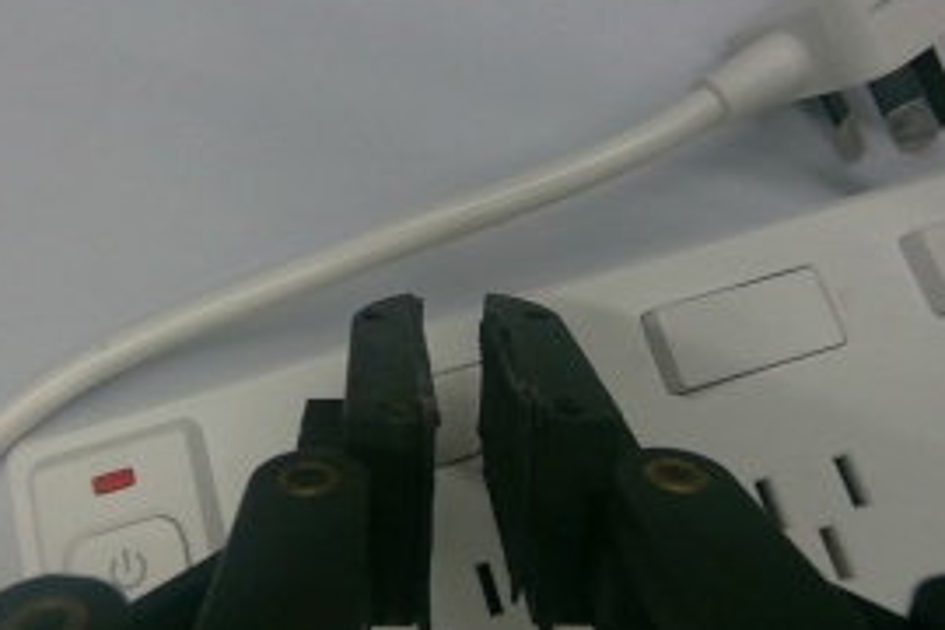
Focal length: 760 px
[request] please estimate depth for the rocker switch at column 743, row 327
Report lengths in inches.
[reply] 4.7
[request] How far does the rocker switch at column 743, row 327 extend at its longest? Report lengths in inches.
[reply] 1.2
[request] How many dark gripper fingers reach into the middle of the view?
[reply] Two
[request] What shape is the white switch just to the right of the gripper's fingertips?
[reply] The switch is rectangular.
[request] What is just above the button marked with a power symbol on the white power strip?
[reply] A small red indicator light
